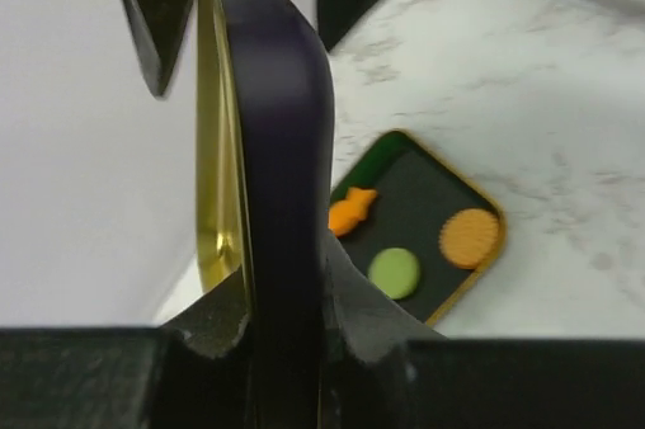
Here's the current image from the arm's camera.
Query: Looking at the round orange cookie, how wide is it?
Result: Around 48 millimetres across.
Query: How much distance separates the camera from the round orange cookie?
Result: The round orange cookie sits about 383 millimetres away.
